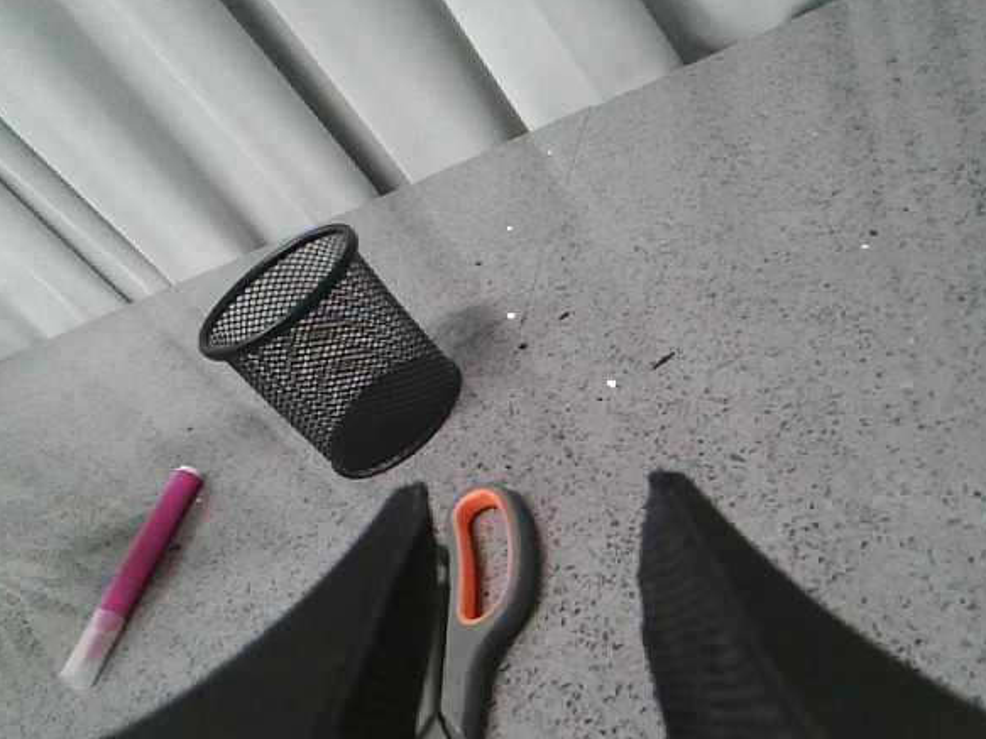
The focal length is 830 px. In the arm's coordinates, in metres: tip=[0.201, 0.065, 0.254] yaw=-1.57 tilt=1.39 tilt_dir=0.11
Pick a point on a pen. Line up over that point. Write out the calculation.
Pen: at (85, 662)
Where the gripper would land: below the picture
Error right in the picture ≈ -0.335 m
Error up in the picture ≈ 0.176 m
Picture right, in the arm's axes = (cos(yaw), sin(yaw)) = (cos(-1.57), sin(-1.57)) = (0.001, -1.000)
Picture up, in the arm's axes = (-sin(yaw), cos(yaw)) = (1.000, 0.001)
Move = error right × picture right + error up × picture up = -0.335 × (0.001, -1.000) + 0.176 × (1.000, 0.001) = (0.176, 0.335) m
Goal = tip + move = (0.201, 0.065) + (0.176, 0.335) = (0.377, 0.400) m
Length of the move = √(0.176² + 0.335²) = 0.378 m
Lined up to begin with (within 0.02 m)? 0.378 ≥ 0.02, so no
